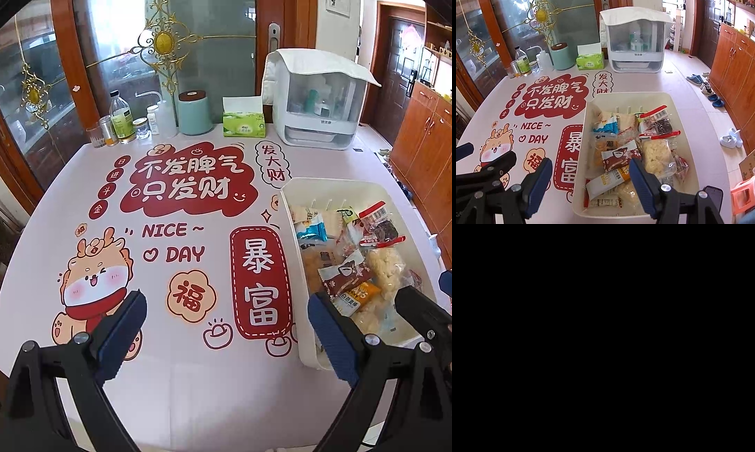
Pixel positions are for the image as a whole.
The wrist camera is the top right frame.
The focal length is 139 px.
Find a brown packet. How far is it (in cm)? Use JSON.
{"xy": [620, 157], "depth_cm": 28.0}
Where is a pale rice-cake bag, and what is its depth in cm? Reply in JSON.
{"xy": [657, 157], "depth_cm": 25.0}
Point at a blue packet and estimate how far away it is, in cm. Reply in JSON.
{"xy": [605, 126], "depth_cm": 37.1}
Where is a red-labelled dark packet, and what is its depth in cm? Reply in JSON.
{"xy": [660, 124], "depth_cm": 30.0}
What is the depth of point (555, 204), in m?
0.29
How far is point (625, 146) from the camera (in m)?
0.29
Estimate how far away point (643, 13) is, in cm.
38.0
